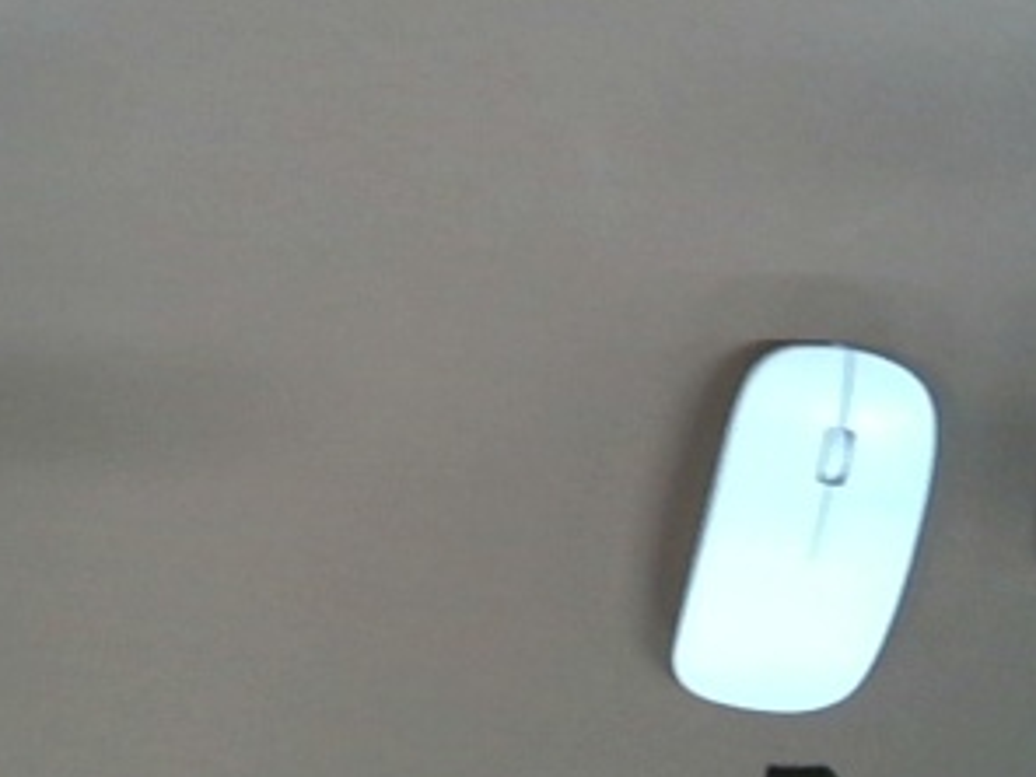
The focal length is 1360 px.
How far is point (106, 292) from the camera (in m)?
0.372
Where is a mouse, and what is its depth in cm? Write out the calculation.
Location: (806, 547)
Opposite edges: (709, 506), (913, 557)
Size in pixels = sqrt((913 - 709)**2 + (557 - 506)**2) = 210 px
Actual size ~ 5.7 cm
Distance from the camera = focal length * actual size / size in pixels = 1360 * 5.7 / 210 = 36.9 cm
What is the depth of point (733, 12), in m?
0.351
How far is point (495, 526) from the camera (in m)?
0.391
